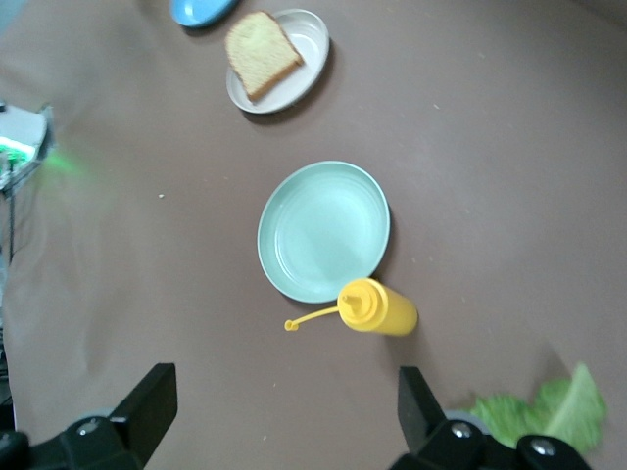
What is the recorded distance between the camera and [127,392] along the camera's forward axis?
24.67 inches

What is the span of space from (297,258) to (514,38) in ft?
1.335

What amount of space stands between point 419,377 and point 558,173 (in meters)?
0.389

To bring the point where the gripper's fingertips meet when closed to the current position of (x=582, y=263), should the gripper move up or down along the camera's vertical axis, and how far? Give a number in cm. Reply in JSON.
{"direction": "up", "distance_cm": 3.2}

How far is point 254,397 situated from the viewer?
20.46 inches

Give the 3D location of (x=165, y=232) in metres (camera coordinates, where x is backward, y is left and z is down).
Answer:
(-0.689, 0.275, -0.008)

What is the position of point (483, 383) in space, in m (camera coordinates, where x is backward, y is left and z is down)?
(-0.401, -0.178, 0.156)

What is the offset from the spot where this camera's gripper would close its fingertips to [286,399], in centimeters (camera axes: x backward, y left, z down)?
(-33.4, 2.8, 15.5)

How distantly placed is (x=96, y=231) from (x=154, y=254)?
0.195m

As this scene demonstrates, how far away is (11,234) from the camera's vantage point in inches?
37.04

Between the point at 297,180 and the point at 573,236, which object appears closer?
the point at 573,236

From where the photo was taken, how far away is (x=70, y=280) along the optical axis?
78.2 centimetres

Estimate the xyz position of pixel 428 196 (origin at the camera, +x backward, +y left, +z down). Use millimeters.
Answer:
(-483, -143, -52)

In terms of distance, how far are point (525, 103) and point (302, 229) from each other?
328 mm

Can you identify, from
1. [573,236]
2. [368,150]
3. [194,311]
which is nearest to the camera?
[573,236]

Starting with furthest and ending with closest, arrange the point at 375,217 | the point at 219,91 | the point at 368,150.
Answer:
the point at 219,91 > the point at 368,150 > the point at 375,217

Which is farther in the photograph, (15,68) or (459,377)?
(15,68)

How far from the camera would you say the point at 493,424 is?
0.373m

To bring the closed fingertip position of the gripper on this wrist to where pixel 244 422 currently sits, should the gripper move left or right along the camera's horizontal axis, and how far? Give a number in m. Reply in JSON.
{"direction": "left", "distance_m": 0.087}

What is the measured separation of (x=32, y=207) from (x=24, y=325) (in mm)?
300

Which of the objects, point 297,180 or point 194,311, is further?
point 194,311

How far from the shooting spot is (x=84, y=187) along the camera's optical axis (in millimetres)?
848

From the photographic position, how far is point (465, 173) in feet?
1.540

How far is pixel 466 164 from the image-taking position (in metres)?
0.472

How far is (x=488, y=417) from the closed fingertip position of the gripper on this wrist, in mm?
308

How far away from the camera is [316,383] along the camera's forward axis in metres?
0.485

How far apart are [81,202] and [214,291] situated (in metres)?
0.461
